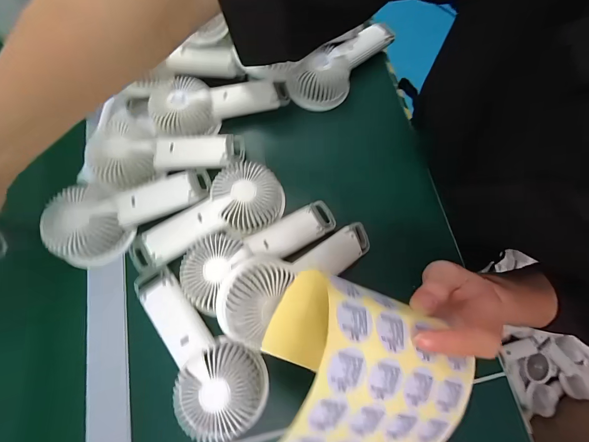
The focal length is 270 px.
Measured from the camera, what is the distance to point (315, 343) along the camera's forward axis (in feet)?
0.707

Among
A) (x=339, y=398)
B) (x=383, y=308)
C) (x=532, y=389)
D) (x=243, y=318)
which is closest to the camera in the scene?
(x=339, y=398)

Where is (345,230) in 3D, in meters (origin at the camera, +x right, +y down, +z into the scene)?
(0.059, 0.011, 0.317)

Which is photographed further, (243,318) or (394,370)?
(243,318)

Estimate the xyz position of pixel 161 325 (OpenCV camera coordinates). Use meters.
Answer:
(-0.135, 0.106, 0.279)

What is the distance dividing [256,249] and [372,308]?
16.4cm

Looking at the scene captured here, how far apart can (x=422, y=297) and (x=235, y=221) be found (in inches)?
8.11

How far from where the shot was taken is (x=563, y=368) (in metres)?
0.776

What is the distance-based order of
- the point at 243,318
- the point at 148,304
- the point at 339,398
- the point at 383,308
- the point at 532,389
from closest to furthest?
the point at 339,398, the point at 383,308, the point at 243,318, the point at 148,304, the point at 532,389

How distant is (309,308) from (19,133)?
0.258m

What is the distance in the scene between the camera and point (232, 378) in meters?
0.256

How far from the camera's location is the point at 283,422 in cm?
29.0

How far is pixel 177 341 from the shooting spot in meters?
0.274

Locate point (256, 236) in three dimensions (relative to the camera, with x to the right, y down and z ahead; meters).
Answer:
(-0.043, 0.018, 0.309)

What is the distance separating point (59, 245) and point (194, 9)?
26.2cm

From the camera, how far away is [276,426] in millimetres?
286

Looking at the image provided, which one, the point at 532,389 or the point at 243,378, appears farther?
the point at 532,389

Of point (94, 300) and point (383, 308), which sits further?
point (94, 300)

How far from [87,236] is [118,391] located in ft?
0.652

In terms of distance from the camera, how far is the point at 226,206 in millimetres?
309

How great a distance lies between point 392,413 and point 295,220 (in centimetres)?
20.4

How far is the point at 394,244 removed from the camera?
35.0cm

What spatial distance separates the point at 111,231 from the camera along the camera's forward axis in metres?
0.302
